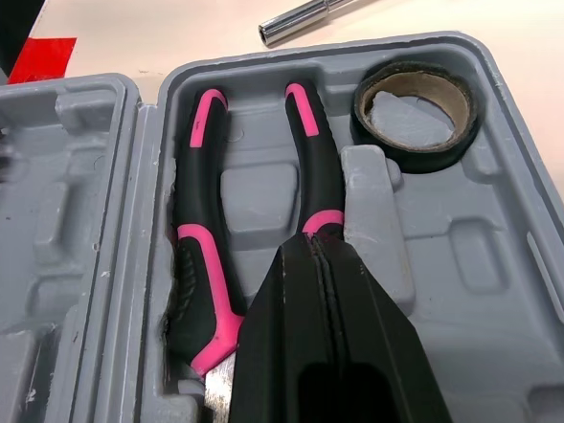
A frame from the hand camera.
Operator: Tell me the distance from the viewpoint to the spot at 412,291. No need to be exact. Tell me briefly.
Robot: Somewhere near 10 centimeters.
Operator: What distance is the spot at 388,277 from the camera at? No need to be exact. Answer in a sentence.
Robot: I'd estimate 10 centimeters.
Operator: How far away from the viewer does the spot at 283,164 sit? No need to be exact. Answer in a sentence.
Robot: It's 13 centimeters away.
